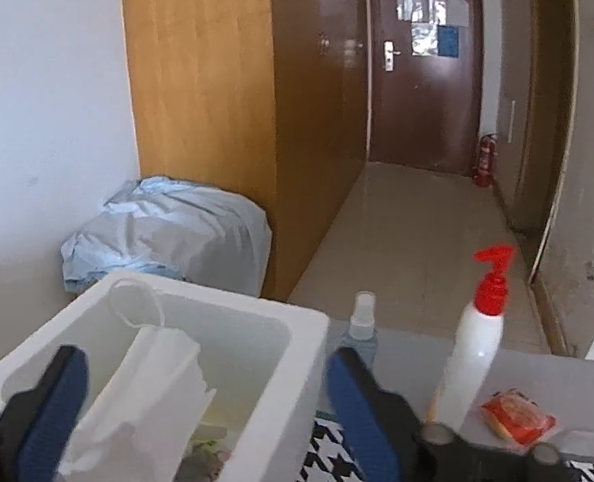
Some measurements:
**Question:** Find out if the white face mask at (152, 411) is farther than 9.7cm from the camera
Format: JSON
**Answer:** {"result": true}

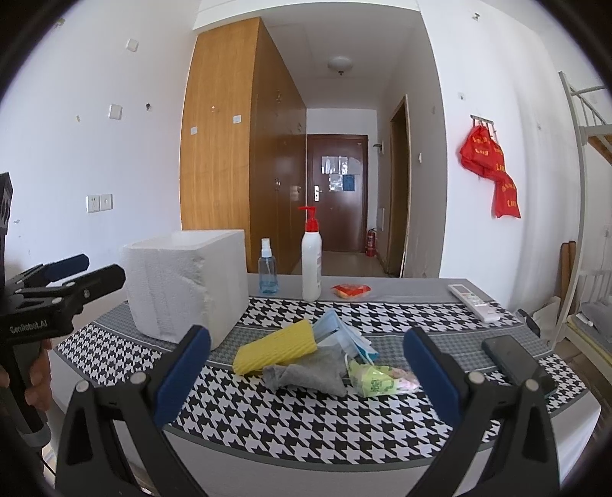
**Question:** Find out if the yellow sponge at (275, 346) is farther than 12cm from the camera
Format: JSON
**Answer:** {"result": true}

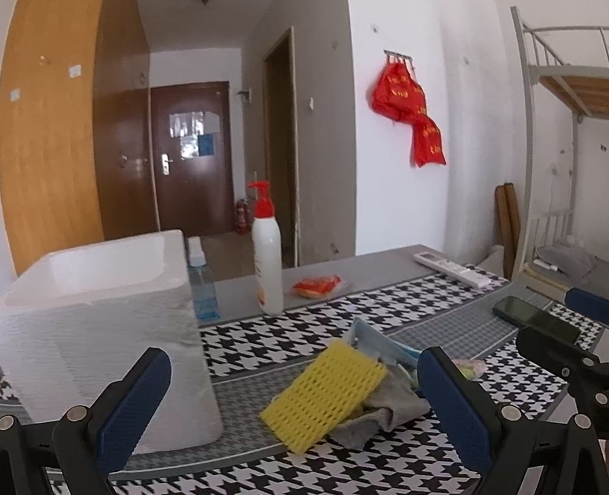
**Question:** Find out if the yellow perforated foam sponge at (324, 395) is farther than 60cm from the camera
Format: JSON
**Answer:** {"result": false}

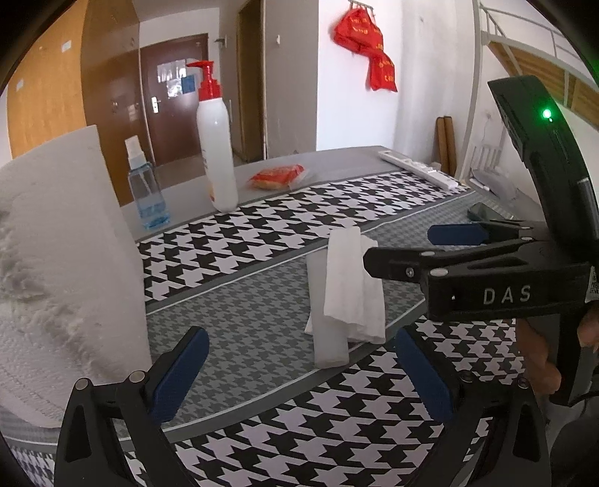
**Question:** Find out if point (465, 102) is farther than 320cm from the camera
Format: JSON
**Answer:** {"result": false}

